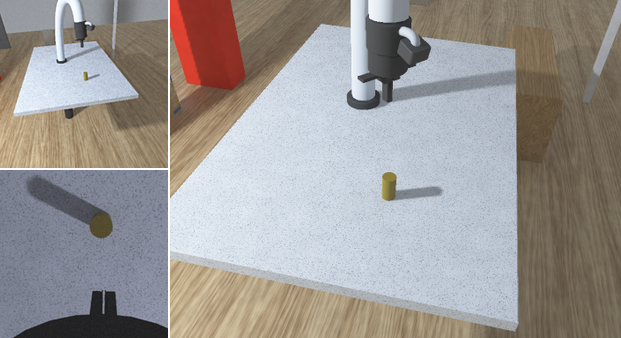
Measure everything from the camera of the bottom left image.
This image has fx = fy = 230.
Operator: Does the cylinder seen at x=101, y=224 lie farther from the camera than pixel x=23, y=257?
Robot: No.
Operator: What's the z-distance of pixel x=98, y=186 from the camera in centimetres?
Robot: ~31.7 cm.
Operator: So how far away from us is pixel x=33, y=272 in this picture in centimetres?
Robot: ~36.3 cm.
Operator: Report the depth value at pixel x=167, y=292. (Unit: centimetres)
Robot: ~35.2 cm.
Operator: What's the z-distance of pixel x=8, y=264 from the camera in centimetres?
Robot: ~36.3 cm.
Operator: At what distance from the camera does pixel x=56, y=189 appear in centimetres?
Robot: ~32.4 cm.
